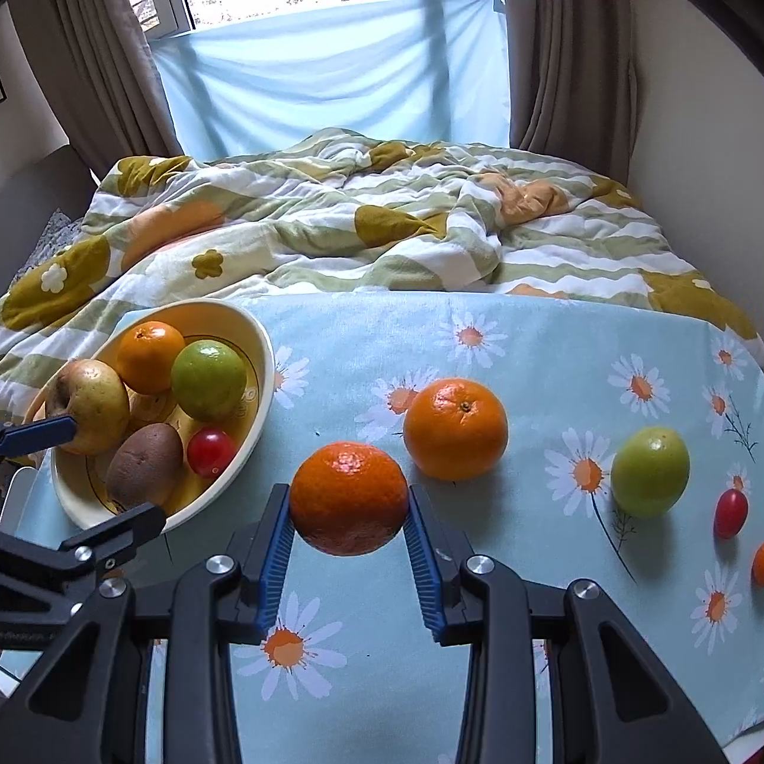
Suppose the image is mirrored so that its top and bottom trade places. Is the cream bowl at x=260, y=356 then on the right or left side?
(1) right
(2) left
(2) left
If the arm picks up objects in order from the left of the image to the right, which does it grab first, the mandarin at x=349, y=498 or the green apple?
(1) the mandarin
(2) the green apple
(1) the mandarin
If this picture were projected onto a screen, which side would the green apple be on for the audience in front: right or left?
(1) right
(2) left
(1) right
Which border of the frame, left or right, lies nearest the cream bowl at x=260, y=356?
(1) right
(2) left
(2) left
